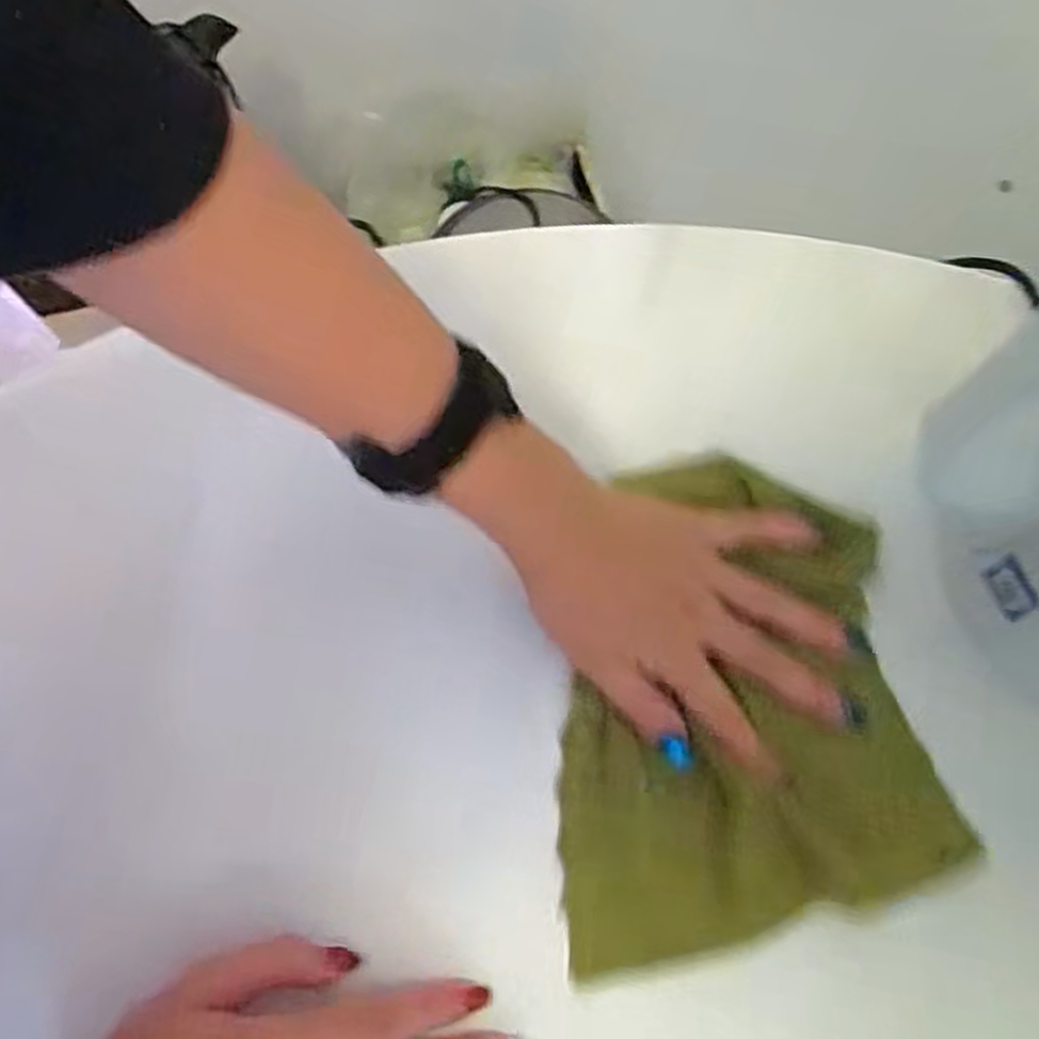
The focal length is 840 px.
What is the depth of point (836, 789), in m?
0.369
